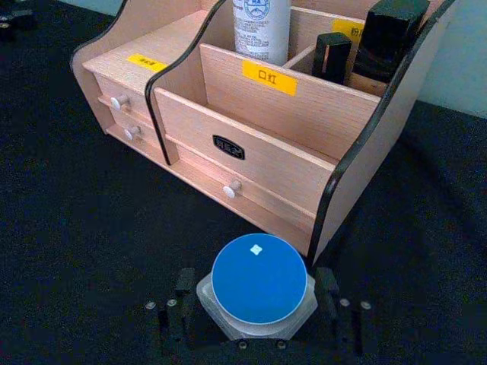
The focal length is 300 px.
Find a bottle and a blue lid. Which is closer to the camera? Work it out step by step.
Bottle: pixel (262, 20), depth ~ 21.7 cm
Blue lid: pixel (259, 275), depth ~ 16.2 cm
Compare the depths: 16.2 < 21.7
Closer to the camera: blue lid
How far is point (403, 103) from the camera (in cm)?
22.7
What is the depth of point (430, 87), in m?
0.361
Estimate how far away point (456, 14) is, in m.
0.302
